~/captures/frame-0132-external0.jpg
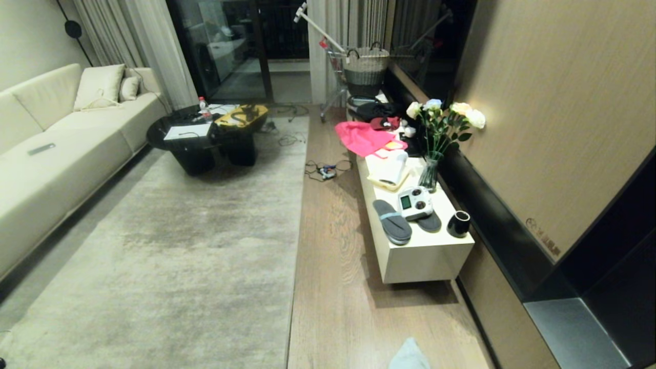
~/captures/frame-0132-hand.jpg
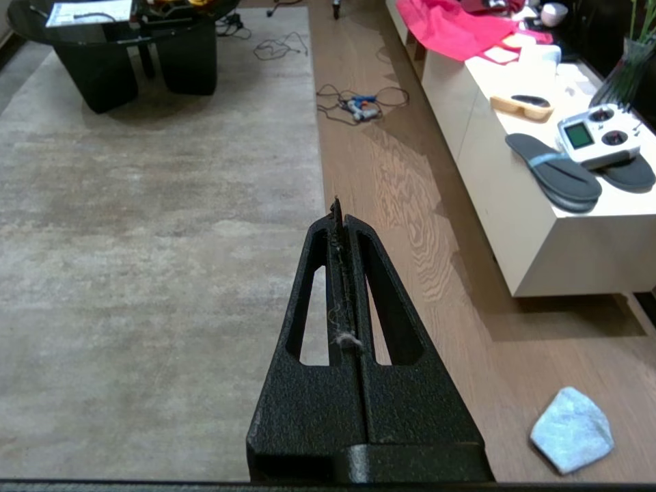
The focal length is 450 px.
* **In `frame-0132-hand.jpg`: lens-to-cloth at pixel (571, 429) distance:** 1014 millimeters
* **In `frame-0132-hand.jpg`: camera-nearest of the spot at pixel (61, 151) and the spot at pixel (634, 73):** the spot at pixel (634, 73)
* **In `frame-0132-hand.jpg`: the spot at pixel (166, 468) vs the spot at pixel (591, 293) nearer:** the spot at pixel (166, 468)
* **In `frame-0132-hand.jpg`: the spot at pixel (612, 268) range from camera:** 1134 millimeters
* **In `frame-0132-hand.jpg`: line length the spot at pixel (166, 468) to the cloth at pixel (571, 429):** 918 millimeters
